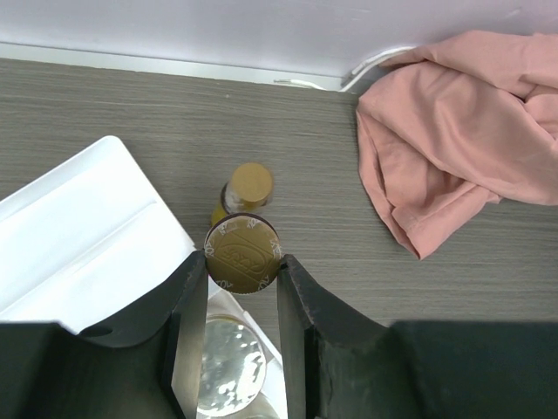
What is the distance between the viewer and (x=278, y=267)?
135 mm

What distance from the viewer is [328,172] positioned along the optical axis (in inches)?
16.99

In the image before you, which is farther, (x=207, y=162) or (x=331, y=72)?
(x=331, y=72)

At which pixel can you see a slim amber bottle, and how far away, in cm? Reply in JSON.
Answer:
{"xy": [250, 184], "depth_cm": 25.2}

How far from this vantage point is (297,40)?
16.22 inches

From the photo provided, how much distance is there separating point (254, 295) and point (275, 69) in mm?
269

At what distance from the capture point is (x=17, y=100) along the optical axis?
1.225ft

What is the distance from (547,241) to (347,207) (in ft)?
0.829

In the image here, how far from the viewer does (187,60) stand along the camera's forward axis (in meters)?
0.439

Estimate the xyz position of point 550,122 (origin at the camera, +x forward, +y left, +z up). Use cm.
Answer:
(34.8, -23.6, 7.6)

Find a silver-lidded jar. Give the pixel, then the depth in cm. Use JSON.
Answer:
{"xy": [227, 380], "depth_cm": 22.2}

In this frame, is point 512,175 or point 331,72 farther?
point 331,72

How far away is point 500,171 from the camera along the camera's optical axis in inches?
16.17

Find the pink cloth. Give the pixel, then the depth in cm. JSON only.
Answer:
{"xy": [486, 131], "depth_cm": 37.8}

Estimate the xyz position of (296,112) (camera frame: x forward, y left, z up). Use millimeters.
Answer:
(439, -19, 112)

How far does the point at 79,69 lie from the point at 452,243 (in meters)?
0.460

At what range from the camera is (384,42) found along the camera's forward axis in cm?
41.6

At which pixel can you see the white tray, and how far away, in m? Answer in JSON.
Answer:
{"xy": [57, 236], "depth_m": 0.353}

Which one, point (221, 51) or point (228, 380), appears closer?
point (228, 380)

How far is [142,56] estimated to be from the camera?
42.6 cm

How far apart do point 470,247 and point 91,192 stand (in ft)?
1.387
